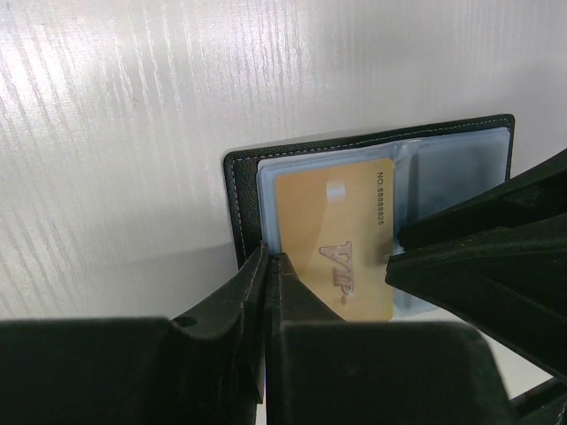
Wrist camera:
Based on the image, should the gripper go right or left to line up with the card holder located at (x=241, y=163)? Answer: left
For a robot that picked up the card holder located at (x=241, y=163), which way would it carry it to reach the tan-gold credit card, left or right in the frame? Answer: right
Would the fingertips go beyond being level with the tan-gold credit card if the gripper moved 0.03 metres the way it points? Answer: yes
